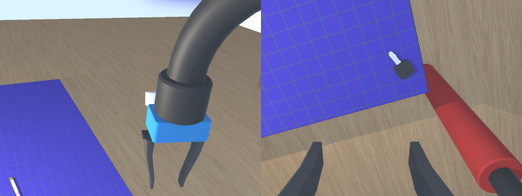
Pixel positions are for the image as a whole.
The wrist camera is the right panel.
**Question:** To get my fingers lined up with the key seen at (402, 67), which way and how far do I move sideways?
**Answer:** About 5.8 cm right.

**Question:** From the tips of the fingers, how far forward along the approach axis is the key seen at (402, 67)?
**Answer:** Looks like 26.6 cm.

